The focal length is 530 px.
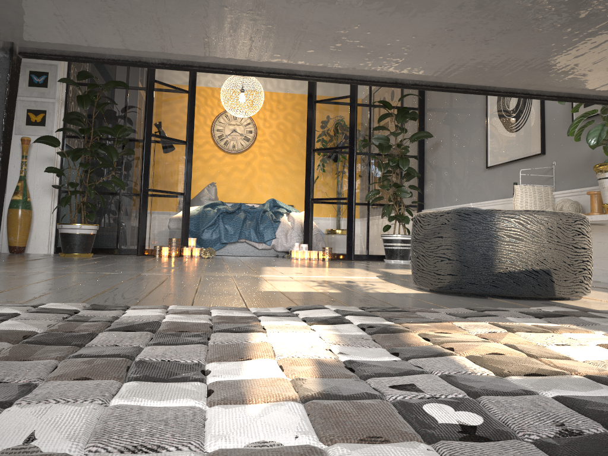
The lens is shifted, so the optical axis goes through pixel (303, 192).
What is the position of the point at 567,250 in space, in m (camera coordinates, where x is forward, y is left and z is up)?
(1.95, -0.98, -0.22)

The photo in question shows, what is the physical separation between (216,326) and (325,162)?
480 cm

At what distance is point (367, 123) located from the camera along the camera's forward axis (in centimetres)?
608

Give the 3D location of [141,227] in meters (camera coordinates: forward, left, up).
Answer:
(5.11, 1.58, -0.35)

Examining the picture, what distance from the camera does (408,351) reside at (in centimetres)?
88

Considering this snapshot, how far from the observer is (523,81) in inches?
32.6

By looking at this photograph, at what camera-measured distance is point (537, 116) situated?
3.98 meters

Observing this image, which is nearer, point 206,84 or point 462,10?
point 462,10

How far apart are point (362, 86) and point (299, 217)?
171cm

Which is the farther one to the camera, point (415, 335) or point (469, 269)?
point (469, 269)

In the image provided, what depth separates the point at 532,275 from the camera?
1918 mm

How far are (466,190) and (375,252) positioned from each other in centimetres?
136

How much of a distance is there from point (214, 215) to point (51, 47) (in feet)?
18.1

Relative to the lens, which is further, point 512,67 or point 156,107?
point 156,107

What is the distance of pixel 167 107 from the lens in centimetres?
544

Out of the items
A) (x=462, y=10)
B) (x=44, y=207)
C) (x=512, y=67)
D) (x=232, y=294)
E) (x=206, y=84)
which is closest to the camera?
(x=462, y=10)

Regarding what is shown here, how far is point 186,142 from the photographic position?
18.5ft

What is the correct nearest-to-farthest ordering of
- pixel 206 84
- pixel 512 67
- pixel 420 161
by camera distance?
pixel 512 67, pixel 420 161, pixel 206 84

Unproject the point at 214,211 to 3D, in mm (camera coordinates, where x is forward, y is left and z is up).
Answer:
(6258, 1065, -226)

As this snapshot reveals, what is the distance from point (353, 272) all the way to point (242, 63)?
2864mm

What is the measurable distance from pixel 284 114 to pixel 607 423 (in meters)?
8.26

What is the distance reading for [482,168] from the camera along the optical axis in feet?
15.7

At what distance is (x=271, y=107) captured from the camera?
28.3 ft
